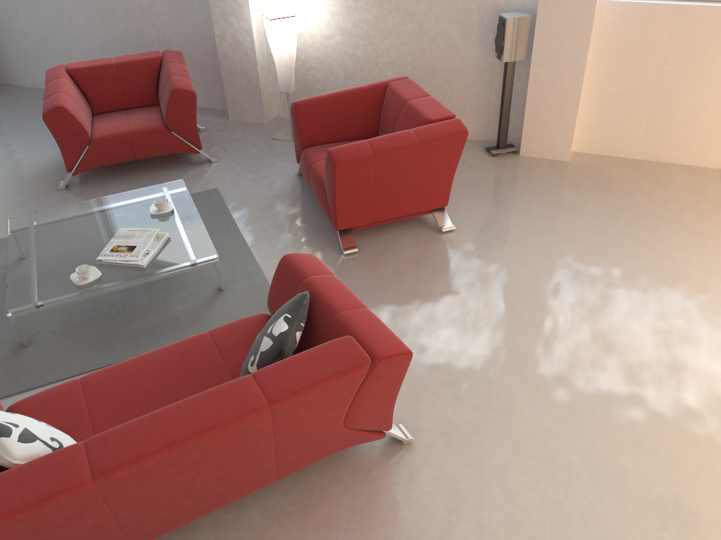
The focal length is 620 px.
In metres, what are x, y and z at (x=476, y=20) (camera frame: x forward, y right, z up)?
(4.93, 0.91, 1.98)

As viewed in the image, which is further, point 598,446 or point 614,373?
point 614,373

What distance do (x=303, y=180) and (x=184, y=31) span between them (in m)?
2.17

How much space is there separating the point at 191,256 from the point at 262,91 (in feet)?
8.67

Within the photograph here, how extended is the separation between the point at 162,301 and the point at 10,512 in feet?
6.67

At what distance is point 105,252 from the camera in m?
3.70

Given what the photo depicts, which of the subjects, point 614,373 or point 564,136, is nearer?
point 614,373

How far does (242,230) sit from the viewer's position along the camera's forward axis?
446 centimetres

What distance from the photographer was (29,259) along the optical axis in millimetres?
3734

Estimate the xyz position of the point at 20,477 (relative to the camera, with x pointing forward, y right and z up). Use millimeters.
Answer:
(1958, -1065, -652)

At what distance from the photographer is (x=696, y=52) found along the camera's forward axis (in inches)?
178

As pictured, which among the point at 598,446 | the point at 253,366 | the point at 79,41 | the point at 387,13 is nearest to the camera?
the point at 253,366

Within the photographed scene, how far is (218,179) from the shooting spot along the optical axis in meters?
5.09

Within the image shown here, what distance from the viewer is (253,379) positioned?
2.27 meters

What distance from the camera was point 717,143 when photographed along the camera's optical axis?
481 centimetres

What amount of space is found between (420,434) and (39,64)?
6234 mm

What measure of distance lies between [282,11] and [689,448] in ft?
13.8

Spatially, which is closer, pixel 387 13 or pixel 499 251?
pixel 499 251

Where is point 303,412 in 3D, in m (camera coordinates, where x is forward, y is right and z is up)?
(2.29, -0.21, -0.52)

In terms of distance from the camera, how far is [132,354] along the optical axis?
3452 millimetres

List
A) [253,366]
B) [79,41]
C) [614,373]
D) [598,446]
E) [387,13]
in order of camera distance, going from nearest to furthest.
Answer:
[253,366] → [598,446] → [614,373] → [387,13] → [79,41]

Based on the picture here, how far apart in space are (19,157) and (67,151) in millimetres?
1032

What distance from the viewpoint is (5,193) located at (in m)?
5.05
